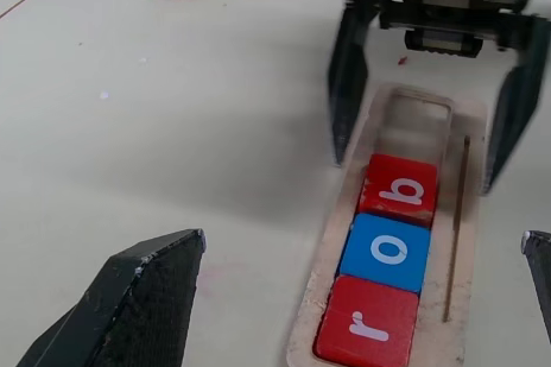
Who's closer to the camera, the blue block at 386,250 or the long pale wooden tray? Reply in plain English.
The blue block is the nearer one.
For my lab report, what is the width of the blue block at 386,250? Reply in plain English.
3.0 cm or so.
